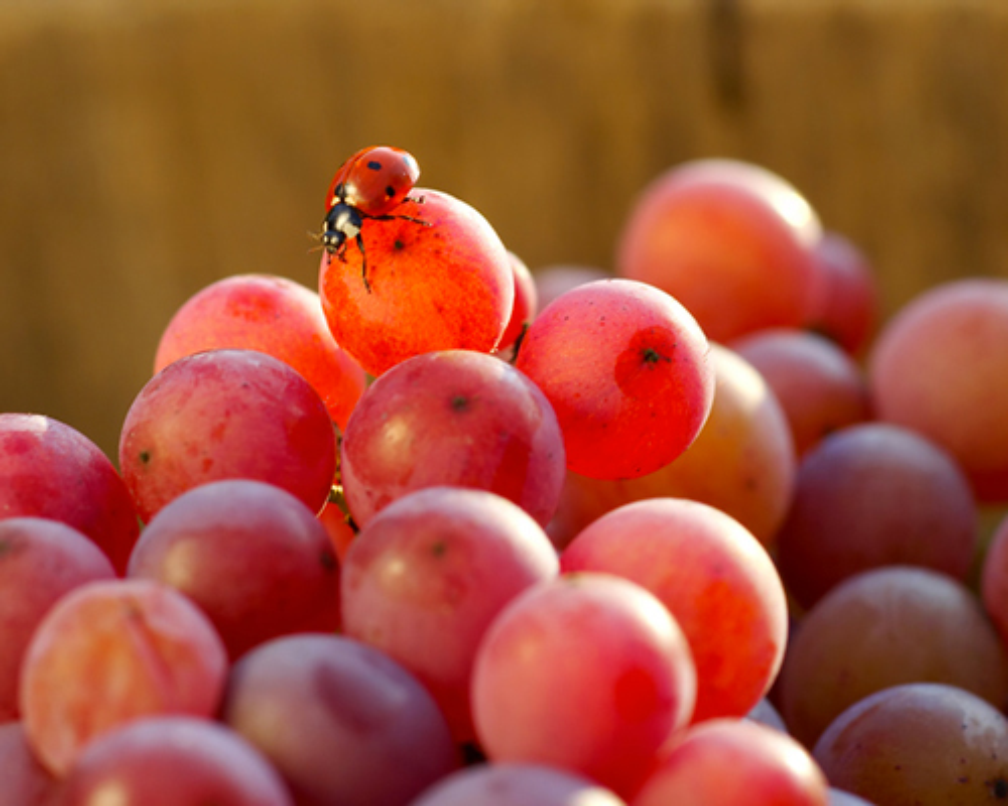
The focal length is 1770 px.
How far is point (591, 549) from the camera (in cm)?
14.6
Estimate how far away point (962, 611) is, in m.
0.20
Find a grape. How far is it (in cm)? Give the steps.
Pixel: (440, 583)
Edges: (402, 663), (486, 492)
Apparent size = sqrt((486 - 402)**2 + (663 - 492)**2) = 191 px
Physical size ~ 1.5 cm
Distance = focal length * physical size / apparent size = 1770 * 1.5 / 191 = 13.9 cm
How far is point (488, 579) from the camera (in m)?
0.13
